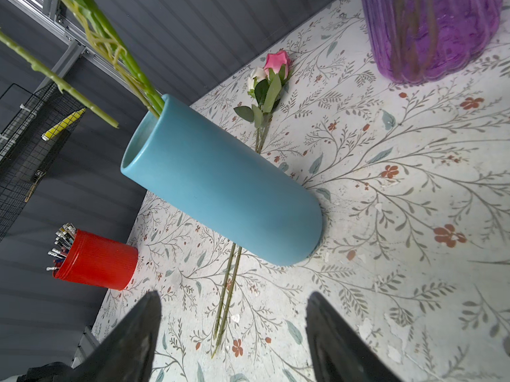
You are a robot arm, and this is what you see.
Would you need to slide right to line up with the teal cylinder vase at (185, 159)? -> no
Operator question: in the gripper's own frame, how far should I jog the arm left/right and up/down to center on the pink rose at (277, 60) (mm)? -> 92 mm right and 79 mm up
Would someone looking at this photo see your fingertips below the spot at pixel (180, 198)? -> yes
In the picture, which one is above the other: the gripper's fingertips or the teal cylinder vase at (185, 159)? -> the teal cylinder vase at (185, 159)
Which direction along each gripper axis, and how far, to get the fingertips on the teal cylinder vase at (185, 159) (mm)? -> 33 mm left, 23 mm up and 93 mm forward
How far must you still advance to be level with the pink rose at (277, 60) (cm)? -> 42.9 cm
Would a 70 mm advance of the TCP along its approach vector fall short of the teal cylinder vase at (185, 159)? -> yes
